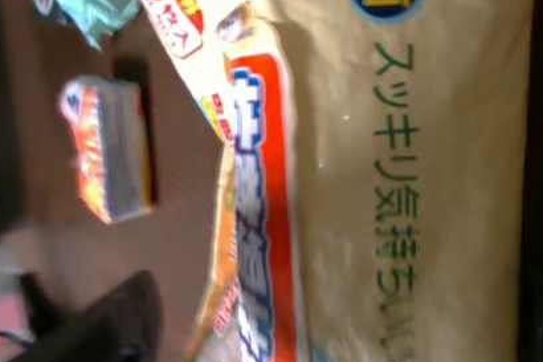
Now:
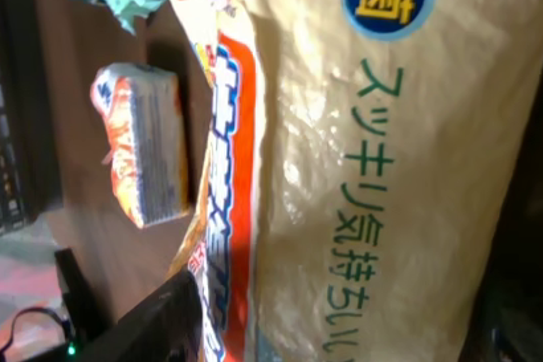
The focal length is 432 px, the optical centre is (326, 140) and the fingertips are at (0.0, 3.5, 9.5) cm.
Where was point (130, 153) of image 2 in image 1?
[97, 154]
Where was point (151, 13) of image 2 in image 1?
[116, 32]
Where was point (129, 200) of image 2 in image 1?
[96, 199]
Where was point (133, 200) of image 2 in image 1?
[100, 199]
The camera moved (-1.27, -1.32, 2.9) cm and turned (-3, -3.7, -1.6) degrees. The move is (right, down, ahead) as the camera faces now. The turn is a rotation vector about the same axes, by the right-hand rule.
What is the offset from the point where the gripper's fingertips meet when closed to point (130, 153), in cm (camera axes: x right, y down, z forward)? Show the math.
In image 1: (97, 154)
Lens distortion: small
Corrected for the turn = (97, 154) rotated by (3, 3.7, 1.6) degrees = (132, 125)
Shift in y = 125 - 153 = -28 px
Pixels from centre = 125 - 140 = -15 px
Depth = (focal length * move down - pixels from centre * move ahead) / shift = (432 * (-1.32) - (-15) * 2.9) / (-28) = (-570.24 - (-43.5)) / (-28) = -526.74 / (-28) = 18.8 cm
Right of the camera = (x - centre x) * depth / focal length = (130 - 326) * 18.8 / 432 = -8.5 cm
Down from the camera = (y - centre y) * depth / focal length = (153 - 140) * 18.8 / 432 = 0.6 cm
From the fingertips = (right, down, depth) - fingertips = (-8.5, 0.6, 18.8) - (0.0, 3.5, 9.5) = (-8.5, -2.9, 9.3) cm
Is that point where the fingertips would close? no
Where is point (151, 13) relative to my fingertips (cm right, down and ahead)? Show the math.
In image 1: (116, 32)
Lens distortion: small
Corrected for the turn = (116, 32) rotated by (3, 3.7, 1.6) degrees = (150, 6)
Shift in y = 6 - 13 = -7 px, too small to triangulate
Estimated depth ~ 21.8 cm
Right of the camera = (x - centre x) * depth / focal length = (151 - 326) * 21.8 / 432 = -8.8 cm
Down from the camera = (y - centre y) * depth / focal length = (13 - 140) * 21.8 / 432 = -6.4 cm
From the fingertips = (right, down, depth) - fingertips = (-8.8, -6.4, 21.8) - (0.0, 3.5, 9.5) = (-8.8, -9.9, 12.3) cm
Is that point where the fingertips would close? no
